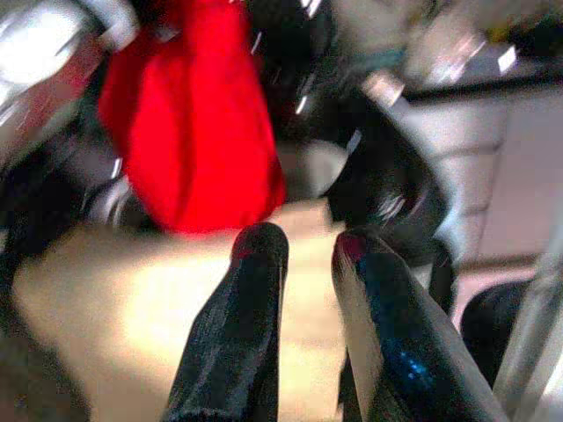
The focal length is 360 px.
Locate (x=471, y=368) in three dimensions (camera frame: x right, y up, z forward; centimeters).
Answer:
(3.2, -2.7, 5.9)

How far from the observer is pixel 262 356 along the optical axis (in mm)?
55

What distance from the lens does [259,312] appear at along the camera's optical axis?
0.06 meters

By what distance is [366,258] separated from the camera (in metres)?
0.07

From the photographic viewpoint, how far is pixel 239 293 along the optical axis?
6.5 cm

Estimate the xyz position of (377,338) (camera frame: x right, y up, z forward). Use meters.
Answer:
(0.016, -0.022, 0.060)

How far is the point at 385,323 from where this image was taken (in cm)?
6.0

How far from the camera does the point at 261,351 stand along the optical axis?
0.06 m

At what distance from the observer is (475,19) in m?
0.94

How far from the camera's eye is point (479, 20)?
3.073ft

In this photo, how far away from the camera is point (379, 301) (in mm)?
64
